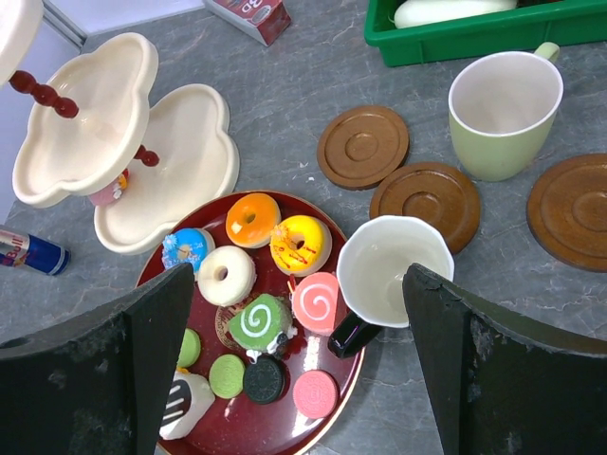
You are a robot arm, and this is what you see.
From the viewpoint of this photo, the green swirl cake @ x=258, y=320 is 37.7 centimeters away.
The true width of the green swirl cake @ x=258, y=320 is 5.9 centimeters.
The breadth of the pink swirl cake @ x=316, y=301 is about 4.5 centimeters.
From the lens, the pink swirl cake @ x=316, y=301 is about 36.0 centimeters away.
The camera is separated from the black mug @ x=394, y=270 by 35.4 centimeters.
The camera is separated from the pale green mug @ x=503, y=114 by 36.0 centimeters.
